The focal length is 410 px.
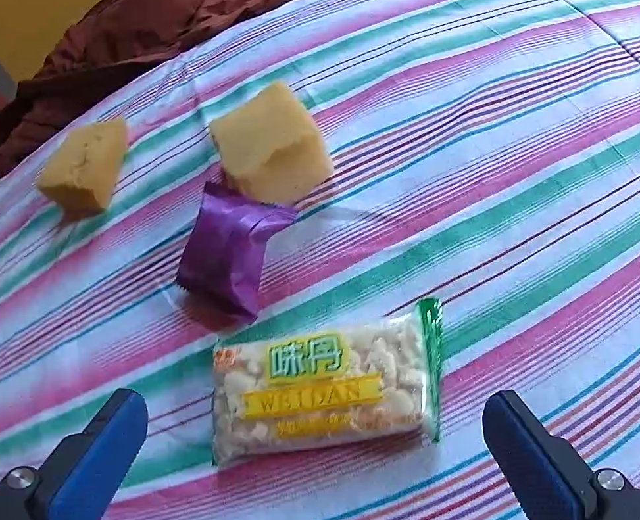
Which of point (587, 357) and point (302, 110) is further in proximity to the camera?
point (302, 110)

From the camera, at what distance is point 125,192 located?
275mm

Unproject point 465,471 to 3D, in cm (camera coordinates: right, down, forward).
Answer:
(6.3, 9.0, 14.9)

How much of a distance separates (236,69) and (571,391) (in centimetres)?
32.0

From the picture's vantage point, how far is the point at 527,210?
0.193m

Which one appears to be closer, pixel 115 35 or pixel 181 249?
pixel 181 249

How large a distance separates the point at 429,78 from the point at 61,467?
280 mm

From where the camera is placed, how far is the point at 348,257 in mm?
208

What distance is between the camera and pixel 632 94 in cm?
20.6

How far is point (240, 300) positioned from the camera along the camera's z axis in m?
0.198

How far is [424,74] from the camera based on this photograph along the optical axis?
250 millimetres

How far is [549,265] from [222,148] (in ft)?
0.600

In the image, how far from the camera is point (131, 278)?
0.240 meters

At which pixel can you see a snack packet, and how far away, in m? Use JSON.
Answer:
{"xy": [326, 390], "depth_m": 0.160}

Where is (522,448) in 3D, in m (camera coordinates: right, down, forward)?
(0.049, 0.045, 0.081)

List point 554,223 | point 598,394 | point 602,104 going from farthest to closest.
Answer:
point 602,104, point 554,223, point 598,394

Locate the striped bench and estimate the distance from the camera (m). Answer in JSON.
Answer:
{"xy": [579, 208], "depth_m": 0.186}

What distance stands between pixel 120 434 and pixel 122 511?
0.138 meters

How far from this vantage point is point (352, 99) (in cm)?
25.5
